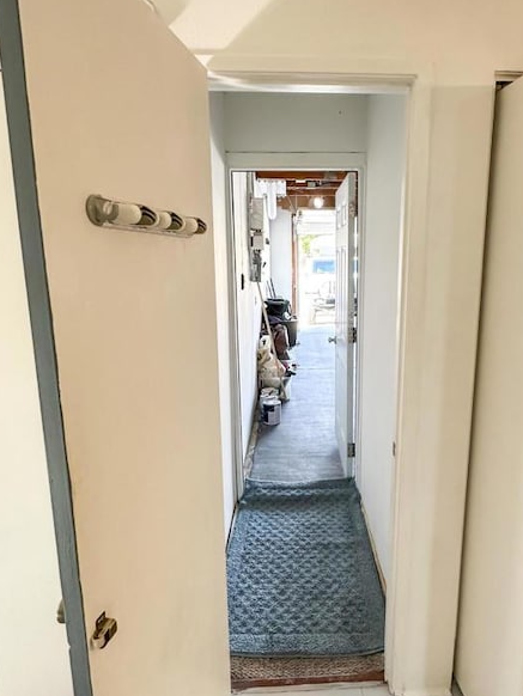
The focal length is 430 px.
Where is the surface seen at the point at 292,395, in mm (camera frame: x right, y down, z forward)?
(389, 534, 5007)

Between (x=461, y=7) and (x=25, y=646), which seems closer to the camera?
(x=461, y=7)

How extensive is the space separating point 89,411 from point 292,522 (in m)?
2.17

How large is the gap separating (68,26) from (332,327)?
8.73 meters

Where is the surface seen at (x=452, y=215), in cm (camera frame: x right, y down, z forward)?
(59, -41, 123)

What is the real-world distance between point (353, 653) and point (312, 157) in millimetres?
2420

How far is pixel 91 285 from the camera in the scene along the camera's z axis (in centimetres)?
72

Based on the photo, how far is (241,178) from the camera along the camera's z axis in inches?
117

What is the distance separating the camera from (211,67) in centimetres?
120

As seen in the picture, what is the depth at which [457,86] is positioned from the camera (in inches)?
45.4

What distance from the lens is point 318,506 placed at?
9.11 feet

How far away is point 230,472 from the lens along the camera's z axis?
2609mm

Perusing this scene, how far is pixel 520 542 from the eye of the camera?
113cm

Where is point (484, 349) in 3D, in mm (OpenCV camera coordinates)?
(714, 4, 1296)

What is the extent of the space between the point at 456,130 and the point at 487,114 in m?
0.10

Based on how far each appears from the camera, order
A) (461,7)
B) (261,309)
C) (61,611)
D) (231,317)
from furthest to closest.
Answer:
(261,309) > (231,317) > (461,7) > (61,611)

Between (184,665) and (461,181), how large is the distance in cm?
153

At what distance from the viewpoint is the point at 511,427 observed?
1.15 m

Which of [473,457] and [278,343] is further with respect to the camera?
[278,343]

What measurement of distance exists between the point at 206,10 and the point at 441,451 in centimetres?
152

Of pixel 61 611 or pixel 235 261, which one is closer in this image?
pixel 61 611

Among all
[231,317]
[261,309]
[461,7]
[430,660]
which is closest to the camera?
[461,7]

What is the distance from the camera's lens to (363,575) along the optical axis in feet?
7.09
